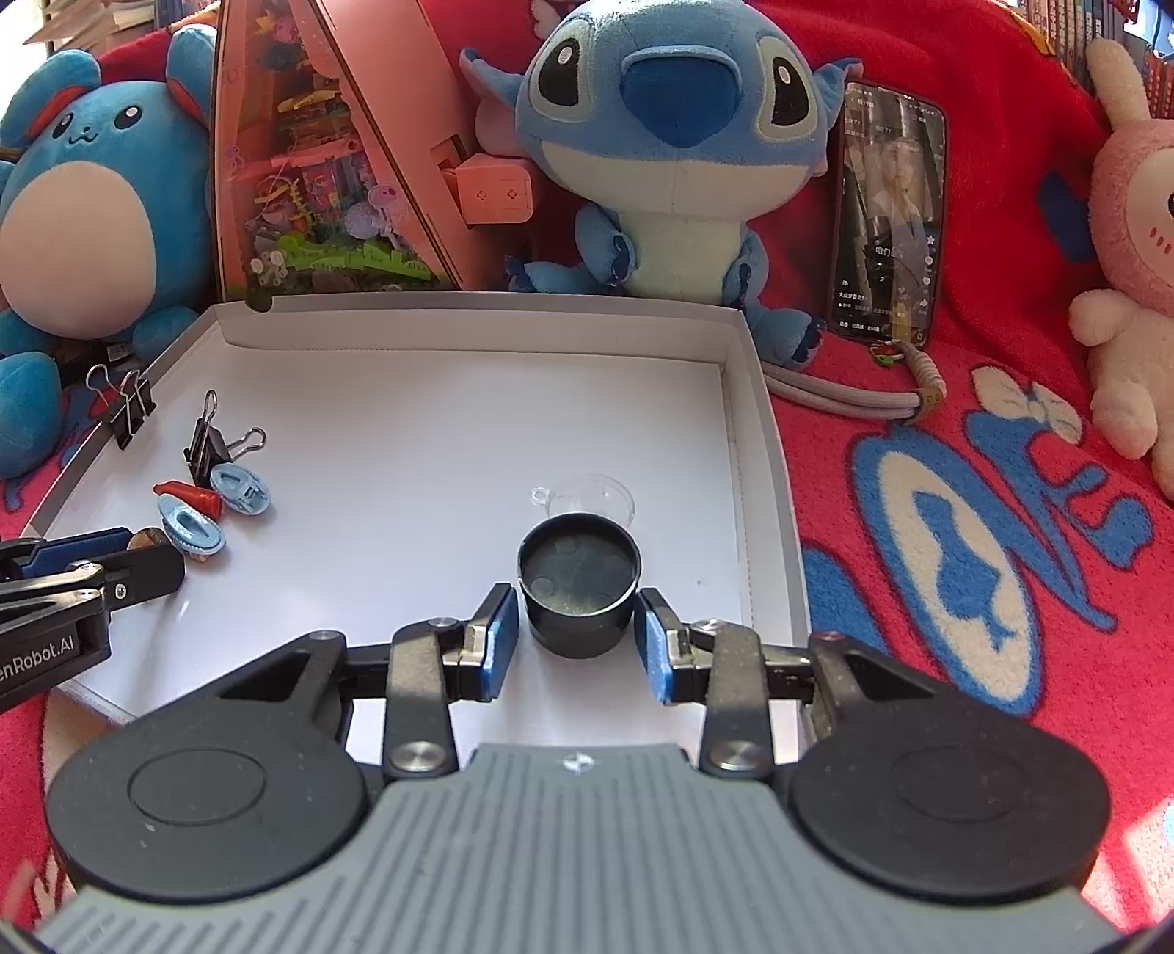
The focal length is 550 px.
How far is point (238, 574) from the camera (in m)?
0.175
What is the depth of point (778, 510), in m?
0.165
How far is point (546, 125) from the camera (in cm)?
20.7
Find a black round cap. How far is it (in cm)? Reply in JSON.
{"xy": [578, 580], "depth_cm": 13.2}
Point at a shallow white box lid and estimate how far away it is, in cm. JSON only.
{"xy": [470, 312], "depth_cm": 25.3}
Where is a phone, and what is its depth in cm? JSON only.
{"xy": [888, 213], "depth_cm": 26.2}
